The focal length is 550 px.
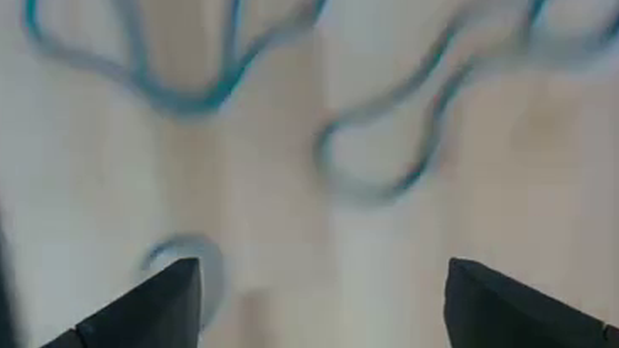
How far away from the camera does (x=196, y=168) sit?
214 mm

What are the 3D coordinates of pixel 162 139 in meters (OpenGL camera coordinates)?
(-0.057, 0.013, -0.212)

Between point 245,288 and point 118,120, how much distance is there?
8.4cm

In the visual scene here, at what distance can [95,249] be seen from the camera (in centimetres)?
22.1

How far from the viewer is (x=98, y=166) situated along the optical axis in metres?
0.214

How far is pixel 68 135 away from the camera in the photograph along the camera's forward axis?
211mm

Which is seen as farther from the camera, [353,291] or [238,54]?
[353,291]

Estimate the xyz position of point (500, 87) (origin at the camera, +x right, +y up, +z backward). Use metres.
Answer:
(0.070, 0.032, -0.208)

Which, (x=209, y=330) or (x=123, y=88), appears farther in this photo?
(x=209, y=330)

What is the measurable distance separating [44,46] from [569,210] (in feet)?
0.693

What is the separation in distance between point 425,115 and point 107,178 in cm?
12.7

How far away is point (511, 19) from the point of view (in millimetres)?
203

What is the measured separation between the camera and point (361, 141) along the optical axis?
21.2 cm

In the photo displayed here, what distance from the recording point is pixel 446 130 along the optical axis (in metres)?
0.211

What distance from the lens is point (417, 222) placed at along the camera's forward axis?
0.718ft

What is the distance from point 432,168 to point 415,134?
0.049 feet

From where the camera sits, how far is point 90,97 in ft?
0.683

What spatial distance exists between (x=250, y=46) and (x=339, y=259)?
0.296 feet

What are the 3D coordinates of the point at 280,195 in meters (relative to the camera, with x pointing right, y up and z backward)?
(-0.012, -0.008, -0.216)

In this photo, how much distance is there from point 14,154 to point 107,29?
2.49 inches

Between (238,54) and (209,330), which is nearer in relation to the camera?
(238,54)
